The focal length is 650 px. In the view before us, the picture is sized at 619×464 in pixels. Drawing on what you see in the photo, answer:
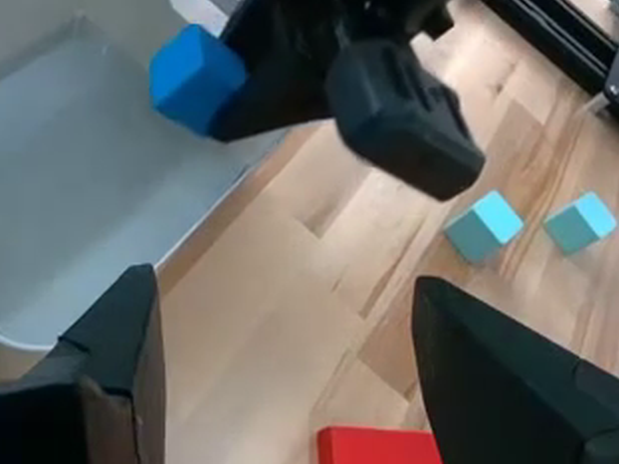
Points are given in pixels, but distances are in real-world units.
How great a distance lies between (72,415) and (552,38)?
60.1cm

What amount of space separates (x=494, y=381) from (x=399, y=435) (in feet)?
0.83

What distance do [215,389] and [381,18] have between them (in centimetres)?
17.8

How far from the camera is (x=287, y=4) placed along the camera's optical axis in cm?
23.4

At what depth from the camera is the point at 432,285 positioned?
0.10 meters

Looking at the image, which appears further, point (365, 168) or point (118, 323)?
point (365, 168)

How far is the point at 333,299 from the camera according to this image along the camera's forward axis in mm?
352

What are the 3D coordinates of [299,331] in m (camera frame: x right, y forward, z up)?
(-0.005, 0.334, -0.051)

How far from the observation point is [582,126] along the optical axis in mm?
549

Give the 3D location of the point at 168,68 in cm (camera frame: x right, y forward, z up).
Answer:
(-5.5, 24.5, 6.3)

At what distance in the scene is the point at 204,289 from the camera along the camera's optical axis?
12.57 inches

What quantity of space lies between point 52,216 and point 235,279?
9.4 cm

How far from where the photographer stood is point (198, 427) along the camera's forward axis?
0.29 m

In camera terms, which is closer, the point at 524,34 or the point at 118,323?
the point at 118,323

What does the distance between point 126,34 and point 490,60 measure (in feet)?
1.04

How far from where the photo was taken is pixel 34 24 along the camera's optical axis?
311 millimetres

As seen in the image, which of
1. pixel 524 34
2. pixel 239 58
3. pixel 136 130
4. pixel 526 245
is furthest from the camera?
pixel 524 34

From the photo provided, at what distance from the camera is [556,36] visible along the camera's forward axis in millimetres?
565

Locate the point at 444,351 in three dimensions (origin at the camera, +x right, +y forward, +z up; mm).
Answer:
(19, 92, -17)

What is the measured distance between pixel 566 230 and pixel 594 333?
0.234 feet

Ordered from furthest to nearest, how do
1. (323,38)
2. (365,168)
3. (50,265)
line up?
(365,168), (50,265), (323,38)

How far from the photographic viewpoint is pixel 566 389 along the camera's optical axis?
2.74 inches

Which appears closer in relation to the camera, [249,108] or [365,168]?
[249,108]
